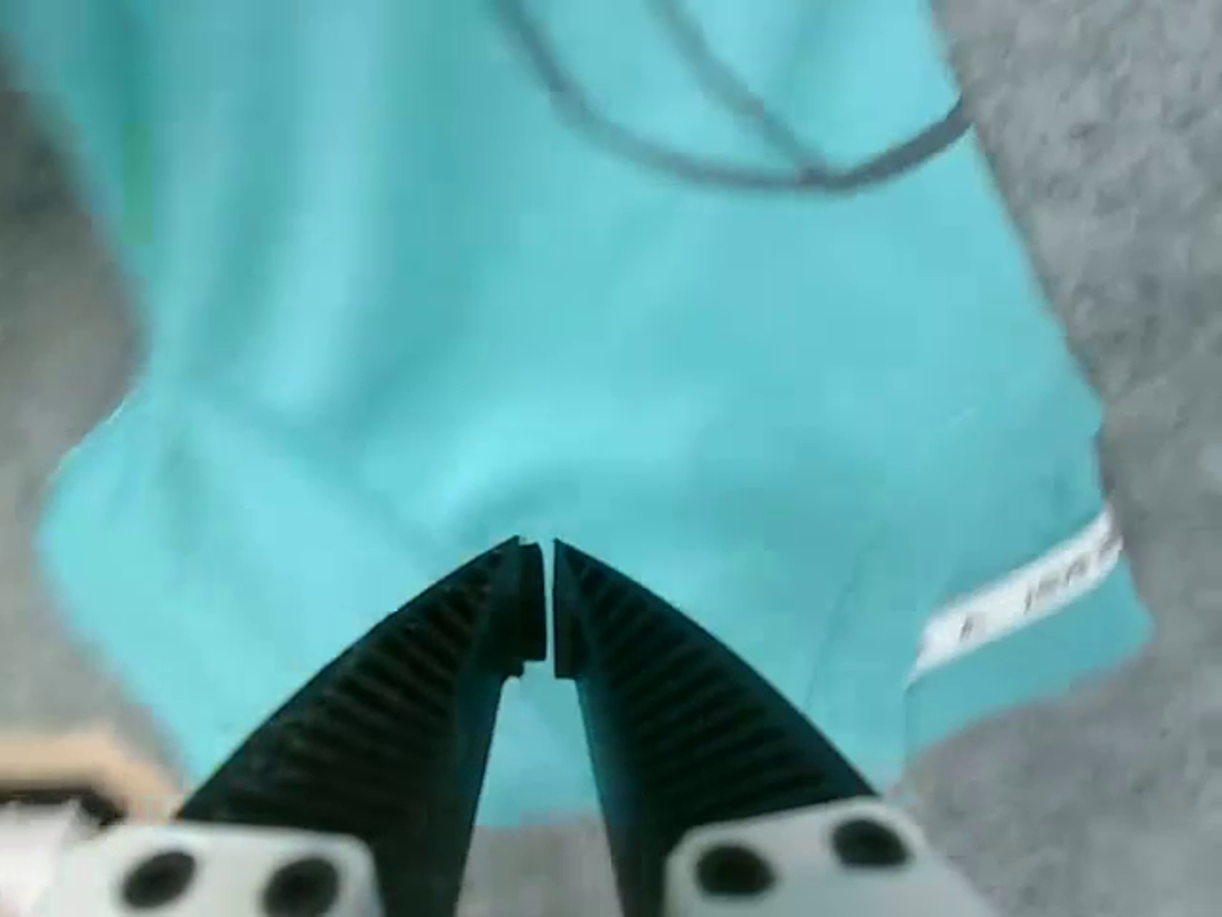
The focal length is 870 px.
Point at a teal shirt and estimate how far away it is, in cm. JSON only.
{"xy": [573, 287], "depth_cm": 16.4}
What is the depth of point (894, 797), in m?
0.217
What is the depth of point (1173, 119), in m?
0.151
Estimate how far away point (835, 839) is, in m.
0.078
